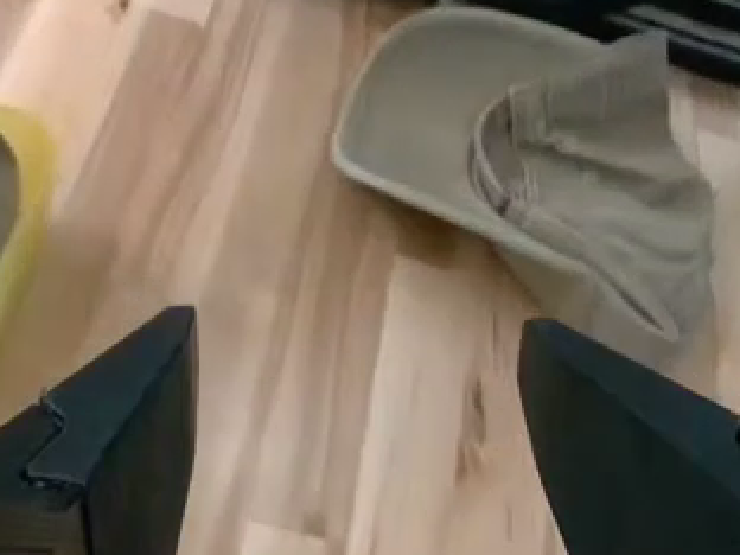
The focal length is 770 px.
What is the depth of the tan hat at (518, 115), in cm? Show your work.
Real size ≈ 22.0 cm
Edges: (395, 31), (711, 246)
Apparent size = √((711 - 395)² + (246 - 31)²) = 382 px
Depth = focal length × real size / apparent size = 770 × 22.0 / 382 = 44.3 cm
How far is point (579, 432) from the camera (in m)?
0.09
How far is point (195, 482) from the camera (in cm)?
33.0
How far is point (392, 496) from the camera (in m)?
0.35
